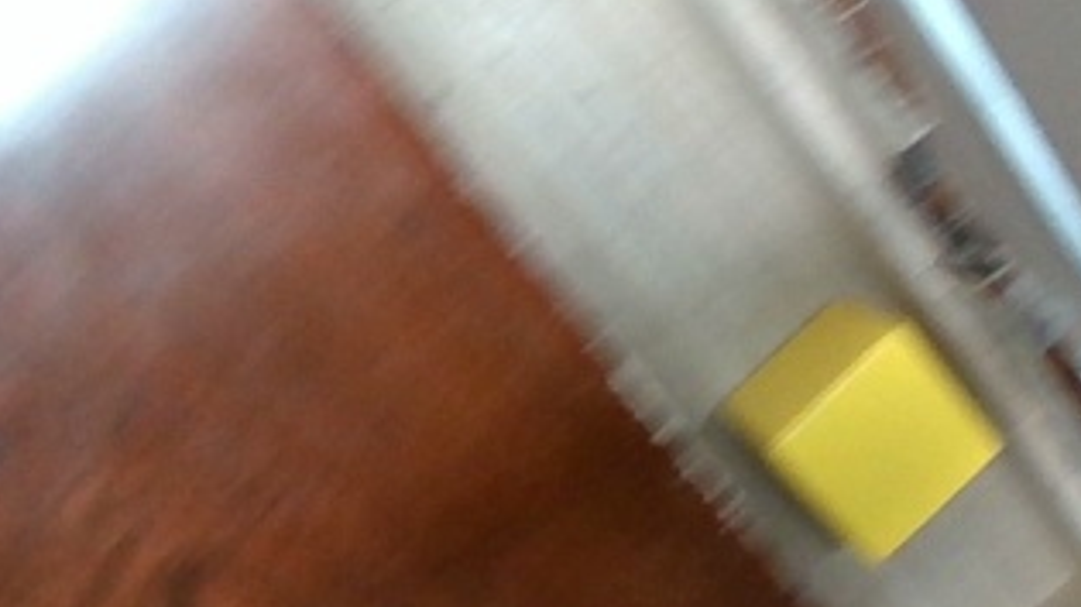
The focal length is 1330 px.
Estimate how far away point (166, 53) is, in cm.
25.7
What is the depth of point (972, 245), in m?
0.339
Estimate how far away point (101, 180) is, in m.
0.259
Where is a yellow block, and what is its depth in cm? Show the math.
Pixel: (852, 409)
Edge pixels: (792, 341), (942, 502)
Size in pixels = sqrt((942 - 792)^2 + (502 - 341)^2) = 220 px
Actual size ≈ 6.2 cm
Distance from the camera = focal length * actual size / size in pixels = 1330 * 6.2 / 220 = 37.5 cm
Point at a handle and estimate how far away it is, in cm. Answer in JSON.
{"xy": [1058, 204], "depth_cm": 38.7}
